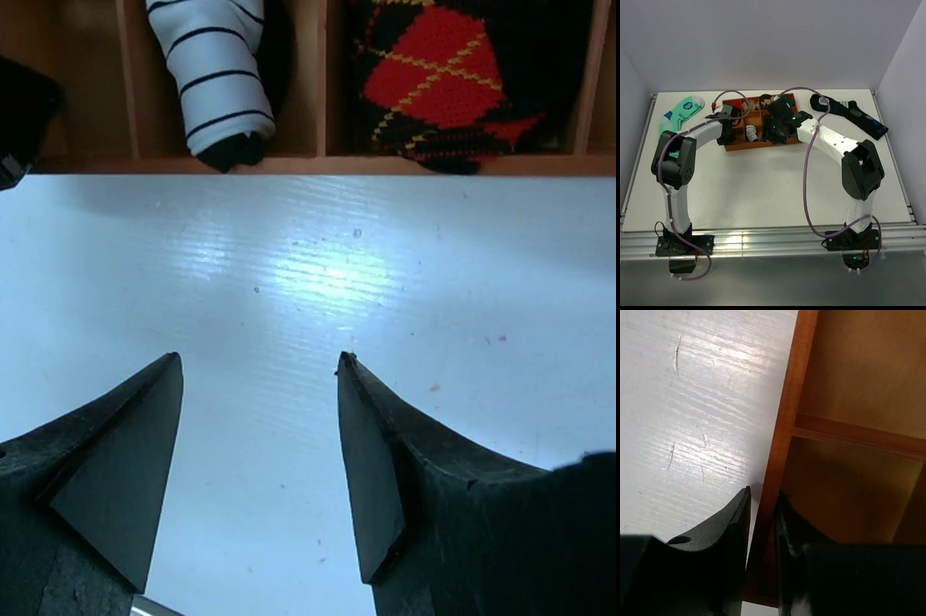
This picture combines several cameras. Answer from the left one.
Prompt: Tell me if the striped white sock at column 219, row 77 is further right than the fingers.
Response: No

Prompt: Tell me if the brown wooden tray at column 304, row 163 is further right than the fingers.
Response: Yes

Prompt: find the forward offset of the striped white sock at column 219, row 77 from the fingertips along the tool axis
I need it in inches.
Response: ~3.8 in

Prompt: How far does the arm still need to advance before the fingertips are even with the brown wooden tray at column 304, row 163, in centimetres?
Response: ~7.8 cm

